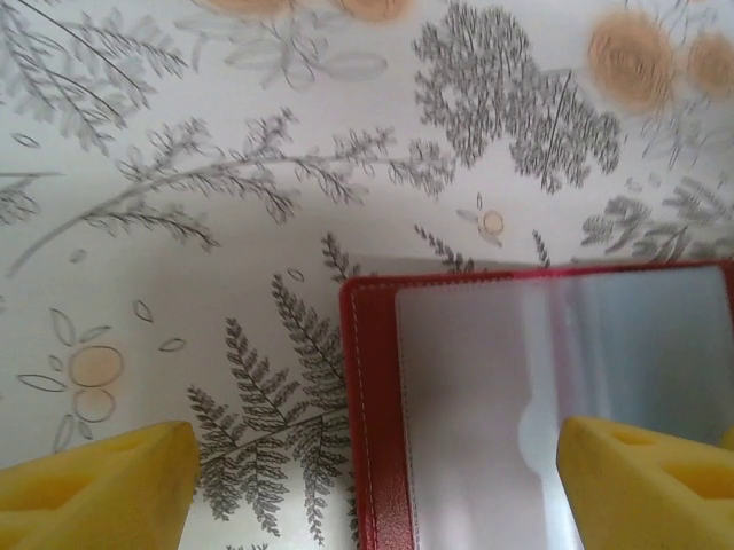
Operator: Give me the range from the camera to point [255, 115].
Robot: The camera is 134mm from point [255, 115].
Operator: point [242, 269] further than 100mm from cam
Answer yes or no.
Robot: yes
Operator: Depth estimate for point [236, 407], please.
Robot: 125mm or so.
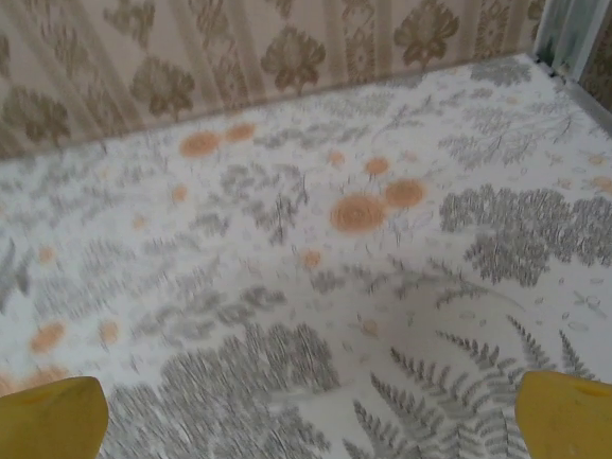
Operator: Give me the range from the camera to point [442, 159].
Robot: The camera is 341mm from point [442, 159].
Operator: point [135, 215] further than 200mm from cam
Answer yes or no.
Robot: yes
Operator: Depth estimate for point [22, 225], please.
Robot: 364mm or so.
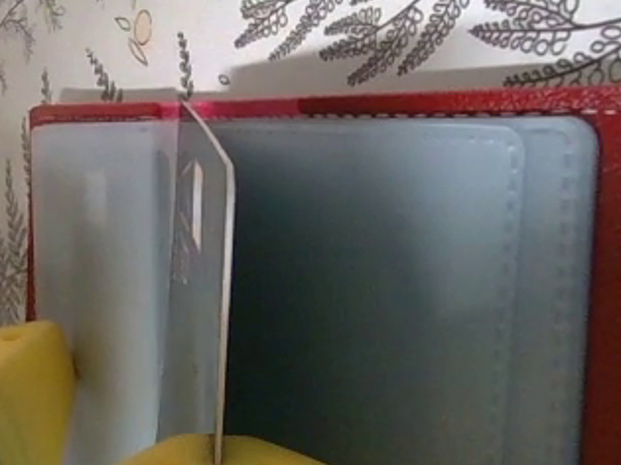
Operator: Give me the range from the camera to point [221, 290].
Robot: The camera is 88mm from point [221, 290].
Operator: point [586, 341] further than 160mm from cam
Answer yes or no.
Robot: no
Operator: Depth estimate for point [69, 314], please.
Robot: 165mm or so.
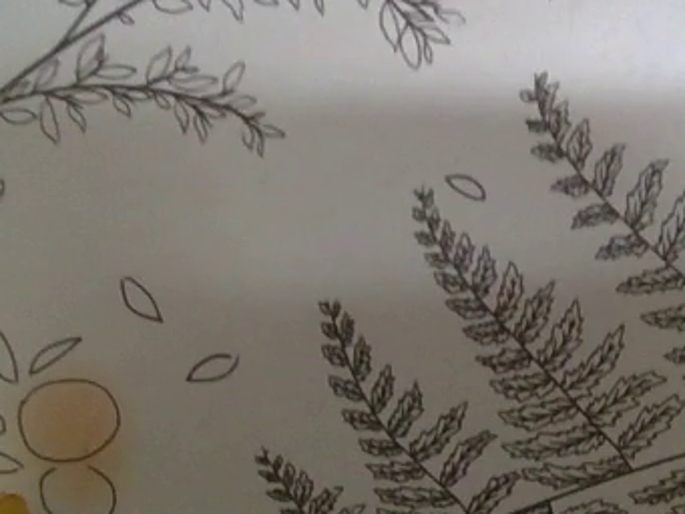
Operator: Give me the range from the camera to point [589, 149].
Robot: The camera is 94mm from point [589, 149].
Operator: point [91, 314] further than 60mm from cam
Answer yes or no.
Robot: yes
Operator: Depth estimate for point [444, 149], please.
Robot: 96mm or so.
